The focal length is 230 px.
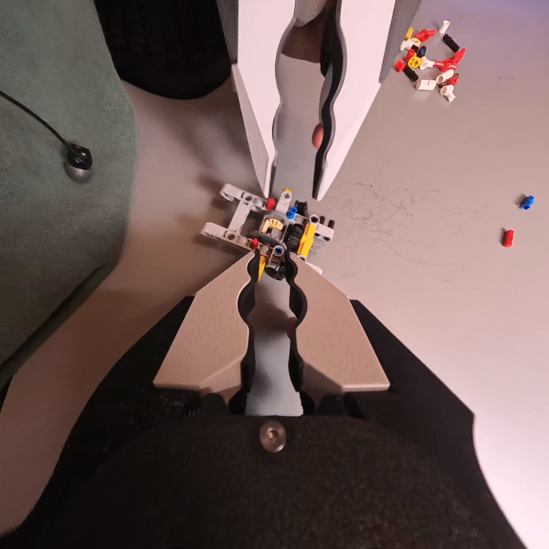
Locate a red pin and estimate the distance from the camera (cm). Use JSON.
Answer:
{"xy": [507, 237], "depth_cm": 18.8}

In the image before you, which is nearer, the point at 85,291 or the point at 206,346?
the point at 206,346

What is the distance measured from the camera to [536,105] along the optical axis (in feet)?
0.791

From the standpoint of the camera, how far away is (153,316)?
15.6 cm

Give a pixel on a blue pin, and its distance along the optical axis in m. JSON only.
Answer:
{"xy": [526, 202], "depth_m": 0.199}

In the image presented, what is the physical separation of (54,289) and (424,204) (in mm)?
270

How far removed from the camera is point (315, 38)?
0.467 feet

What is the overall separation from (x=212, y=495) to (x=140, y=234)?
17.3cm

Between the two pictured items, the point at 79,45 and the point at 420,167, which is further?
the point at 420,167

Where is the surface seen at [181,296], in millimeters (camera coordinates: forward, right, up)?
(161, -65, -15)

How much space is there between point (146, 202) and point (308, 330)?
0.169 meters

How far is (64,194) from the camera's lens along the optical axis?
138 millimetres

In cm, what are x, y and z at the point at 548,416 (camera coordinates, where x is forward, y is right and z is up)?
(15.3, 18.2, -9.4)

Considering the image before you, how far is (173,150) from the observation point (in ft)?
0.644

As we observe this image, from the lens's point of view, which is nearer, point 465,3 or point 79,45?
point 79,45

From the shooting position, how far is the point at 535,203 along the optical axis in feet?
0.669

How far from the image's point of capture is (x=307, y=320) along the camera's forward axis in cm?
8.4

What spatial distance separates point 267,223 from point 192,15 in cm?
23.3

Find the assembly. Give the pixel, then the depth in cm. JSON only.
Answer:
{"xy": [242, 212], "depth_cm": 16.2}

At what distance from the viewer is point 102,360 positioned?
14.6cm
